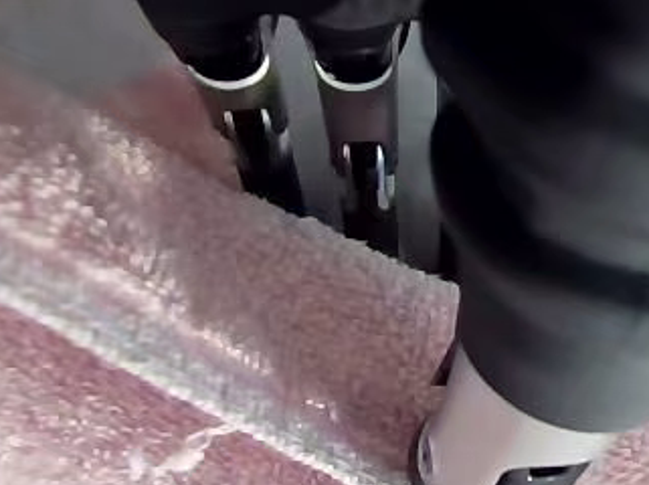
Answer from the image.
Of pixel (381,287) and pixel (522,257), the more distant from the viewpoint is pixel (381,287).
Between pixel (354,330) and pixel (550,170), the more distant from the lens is pixel (354,330).
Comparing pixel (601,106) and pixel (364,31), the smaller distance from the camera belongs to pixel (601,106).
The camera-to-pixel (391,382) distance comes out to 106 millimeters.
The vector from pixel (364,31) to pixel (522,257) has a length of 50 millimeters.
